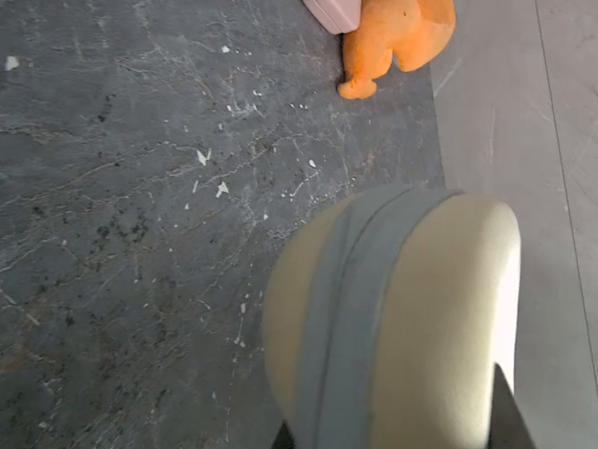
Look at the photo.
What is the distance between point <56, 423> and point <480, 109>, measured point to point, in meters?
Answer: 0.695 m
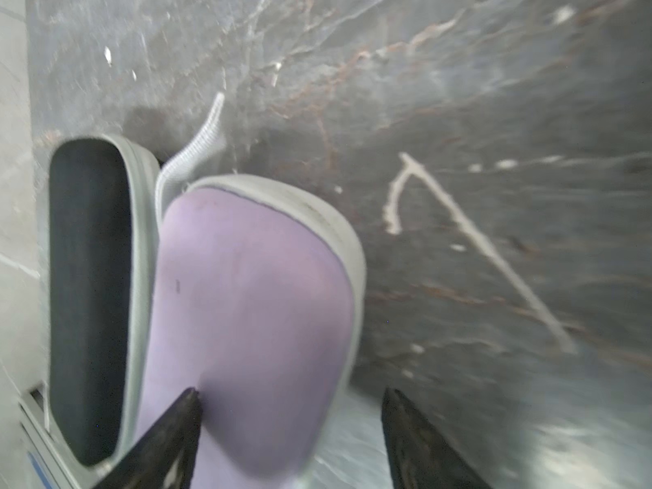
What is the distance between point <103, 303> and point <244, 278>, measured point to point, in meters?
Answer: 0.096 m
